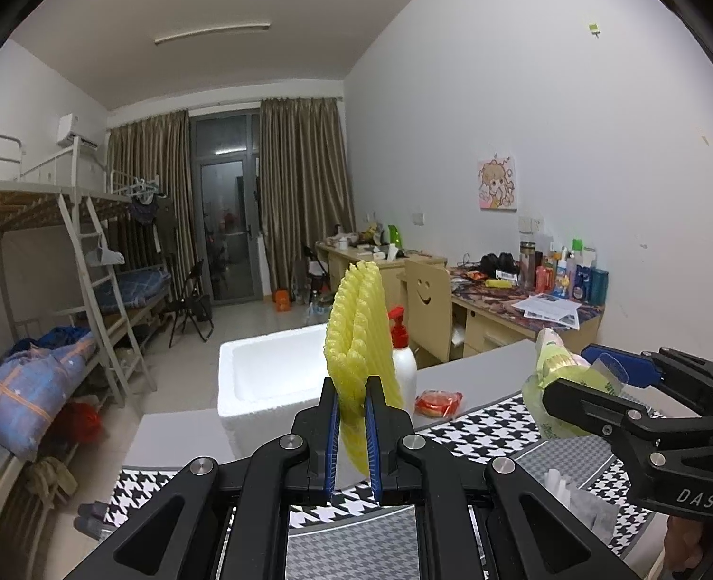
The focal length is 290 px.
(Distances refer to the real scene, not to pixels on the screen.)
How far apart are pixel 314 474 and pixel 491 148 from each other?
181.9 cm

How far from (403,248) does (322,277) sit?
98.1cm

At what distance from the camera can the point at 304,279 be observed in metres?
3.400

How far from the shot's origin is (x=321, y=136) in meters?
3.504

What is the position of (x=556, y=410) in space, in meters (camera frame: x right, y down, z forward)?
(0.091, 0.053, 0.101)

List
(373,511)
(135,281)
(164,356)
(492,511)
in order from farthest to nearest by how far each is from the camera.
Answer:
1. (135,281)
2. (164,356)
3. (373,511)
4. (492,511)

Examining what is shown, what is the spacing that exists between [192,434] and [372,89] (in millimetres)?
3387

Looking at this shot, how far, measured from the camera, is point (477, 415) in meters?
0.427

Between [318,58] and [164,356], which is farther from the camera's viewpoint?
[318,58]

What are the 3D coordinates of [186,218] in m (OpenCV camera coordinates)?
(-2.117, -0.928, 3.146)

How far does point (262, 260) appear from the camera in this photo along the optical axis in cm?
373.6

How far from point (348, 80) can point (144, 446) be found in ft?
14.111

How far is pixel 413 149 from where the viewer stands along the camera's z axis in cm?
222.7

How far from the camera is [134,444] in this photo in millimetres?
335

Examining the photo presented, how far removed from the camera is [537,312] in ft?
2.857

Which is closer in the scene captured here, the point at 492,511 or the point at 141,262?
the point at 492,511

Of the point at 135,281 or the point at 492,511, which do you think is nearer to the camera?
the point at 492,511

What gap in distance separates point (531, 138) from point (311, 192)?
292.6cm

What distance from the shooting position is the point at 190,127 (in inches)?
117.07

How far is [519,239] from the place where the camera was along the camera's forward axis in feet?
4.561

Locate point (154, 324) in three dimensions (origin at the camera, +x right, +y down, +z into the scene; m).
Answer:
(-2.180, 0.338, 2.608)

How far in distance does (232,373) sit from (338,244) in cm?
261.3

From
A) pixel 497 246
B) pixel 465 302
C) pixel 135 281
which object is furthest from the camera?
pixel 135 281
